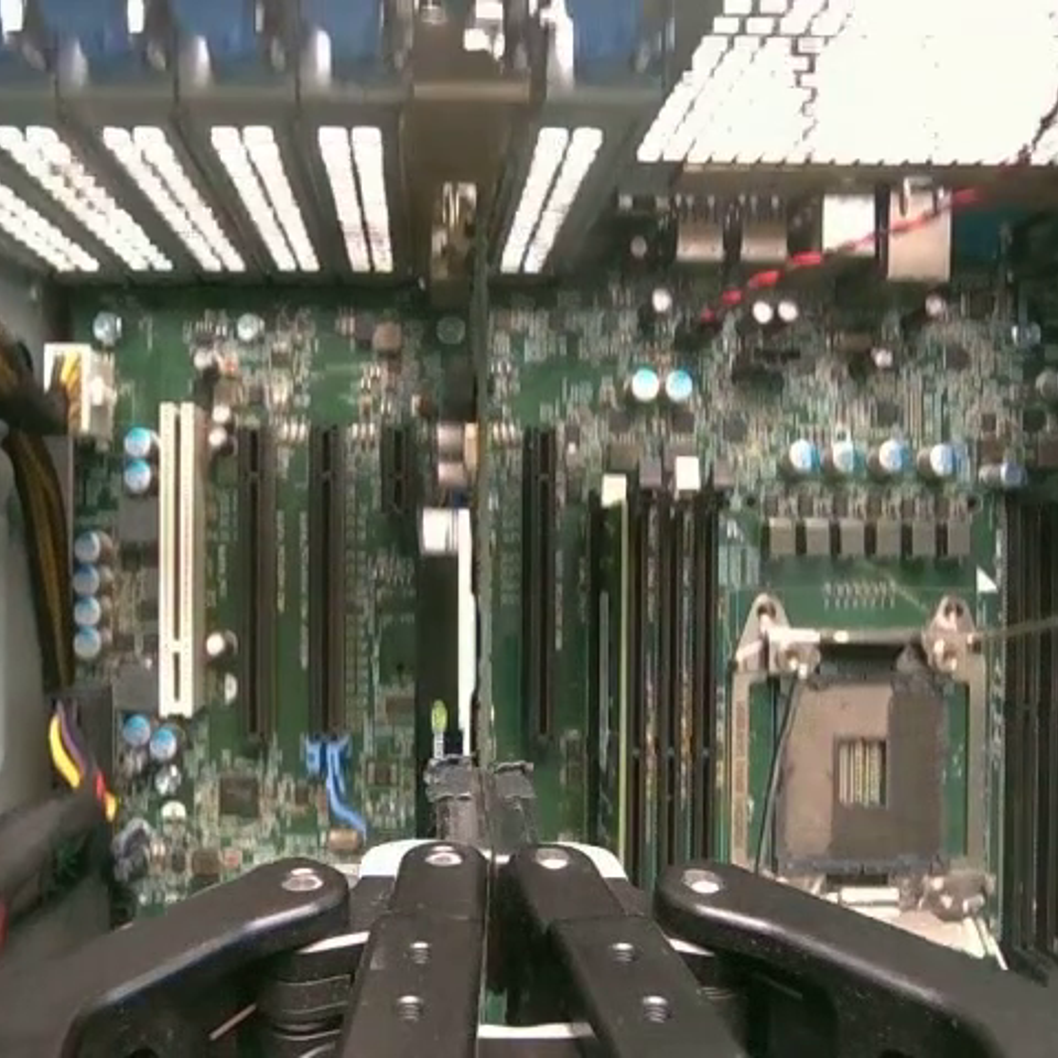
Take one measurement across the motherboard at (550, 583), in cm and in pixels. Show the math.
Physical size ≈ 27.1 cm
Edge pixels: (75, 603), (1004, 564)
Apparent size = sqrt((1004 - 75)^2 + (603 - 564)^2) = 930 px
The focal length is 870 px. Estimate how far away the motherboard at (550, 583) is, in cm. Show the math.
Depth = focal length * physical size / apparent size = 870 * 27.1 / 930 = 25.4 cm
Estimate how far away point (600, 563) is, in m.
0.251
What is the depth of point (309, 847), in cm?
25.3
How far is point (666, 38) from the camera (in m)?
0.145
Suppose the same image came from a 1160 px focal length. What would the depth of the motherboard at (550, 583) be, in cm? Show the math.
Depth = focal length * physical size / apparent size = 1160 * 27.1 / 930 = 33.8 cm
